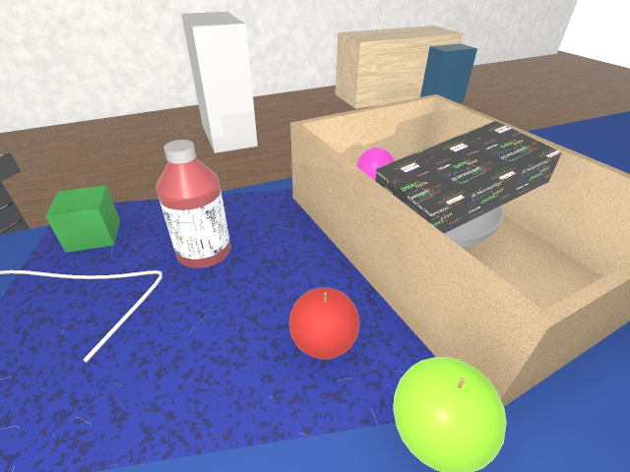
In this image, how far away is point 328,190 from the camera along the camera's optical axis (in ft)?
1.48

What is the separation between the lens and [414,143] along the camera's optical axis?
2.009 feet

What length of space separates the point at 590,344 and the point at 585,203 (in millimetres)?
171

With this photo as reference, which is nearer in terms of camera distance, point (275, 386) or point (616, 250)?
point (275, 386)

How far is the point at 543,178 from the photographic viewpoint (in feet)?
1.36

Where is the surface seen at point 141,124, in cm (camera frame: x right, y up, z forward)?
(-121.0, 77.8, 254.1)

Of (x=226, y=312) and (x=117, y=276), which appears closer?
(x=226, y=312)

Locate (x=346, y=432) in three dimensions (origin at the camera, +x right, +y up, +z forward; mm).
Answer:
(26, -159, 296)

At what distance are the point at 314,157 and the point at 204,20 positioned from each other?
1.89 meters

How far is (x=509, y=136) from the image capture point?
1.406ft

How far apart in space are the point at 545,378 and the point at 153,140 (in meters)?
2.48

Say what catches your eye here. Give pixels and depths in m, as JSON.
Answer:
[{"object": "block", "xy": [84, 218], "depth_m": 0.441}, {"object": "box", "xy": [469, 174], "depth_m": 0.382}, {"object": "bottle", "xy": [193, 207], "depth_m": 0.390}]

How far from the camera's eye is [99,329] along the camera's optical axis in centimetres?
37.1

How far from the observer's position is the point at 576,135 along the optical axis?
76.3cm

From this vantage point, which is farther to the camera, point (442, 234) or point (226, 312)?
point (226, 312)

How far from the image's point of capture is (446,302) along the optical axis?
0.31 metres

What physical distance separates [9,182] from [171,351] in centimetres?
218.5

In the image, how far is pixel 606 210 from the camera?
40.9 cm
